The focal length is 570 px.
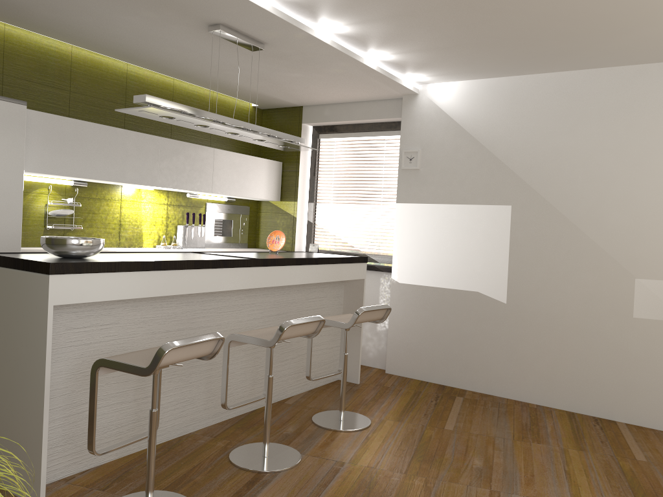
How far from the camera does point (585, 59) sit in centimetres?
435

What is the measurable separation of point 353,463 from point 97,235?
2916mm

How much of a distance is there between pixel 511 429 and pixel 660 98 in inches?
106

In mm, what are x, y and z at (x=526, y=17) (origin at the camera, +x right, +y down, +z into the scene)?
(1221, -1444, 3592)

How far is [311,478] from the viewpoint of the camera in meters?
3.13

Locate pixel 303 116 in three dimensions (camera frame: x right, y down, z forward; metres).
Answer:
(-0.31, -1.43, 6.22)

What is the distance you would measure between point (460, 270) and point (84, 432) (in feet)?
10.9

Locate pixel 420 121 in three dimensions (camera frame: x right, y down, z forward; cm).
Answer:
(83, -119, 536)

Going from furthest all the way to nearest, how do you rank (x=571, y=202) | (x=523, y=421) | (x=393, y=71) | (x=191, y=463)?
(x=393, y=71)
(x=571, y=202)
(x=523, y=421)
(x=191, y=463)

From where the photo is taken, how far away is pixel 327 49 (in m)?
4.19

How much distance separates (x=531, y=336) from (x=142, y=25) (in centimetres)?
382

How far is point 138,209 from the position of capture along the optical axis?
5.18m

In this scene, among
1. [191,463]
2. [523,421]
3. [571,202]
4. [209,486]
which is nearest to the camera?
[209,486]

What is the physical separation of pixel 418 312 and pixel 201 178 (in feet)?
7.82

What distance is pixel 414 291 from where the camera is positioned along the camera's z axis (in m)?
5.39

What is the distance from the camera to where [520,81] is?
4860mm

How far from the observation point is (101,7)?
3609mm

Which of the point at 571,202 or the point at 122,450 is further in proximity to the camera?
the point at 571,202

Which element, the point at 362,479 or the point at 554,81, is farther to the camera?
the point at 554,81

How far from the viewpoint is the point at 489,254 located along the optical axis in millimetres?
5001

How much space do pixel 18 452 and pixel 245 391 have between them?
5.36 ft

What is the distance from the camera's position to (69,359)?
2940mm

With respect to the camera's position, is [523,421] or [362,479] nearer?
[362,479]
